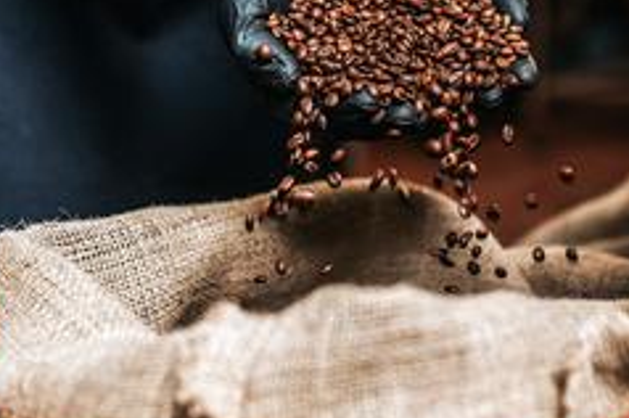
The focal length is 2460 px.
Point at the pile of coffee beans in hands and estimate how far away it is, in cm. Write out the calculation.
Pixel: (392, 75)
Edge pixels: (289, 130), (511, 22)
Size in pixels = √((511 - 289)² + (130 - 22)²) = 247 px
Real size ≈ 15.7 cm
Depth = focal length × real size / size in pixels = 2460 × 15.7 / 247 = 156.4 cm
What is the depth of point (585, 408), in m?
1.393
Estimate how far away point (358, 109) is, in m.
1.545
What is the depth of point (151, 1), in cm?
206.0
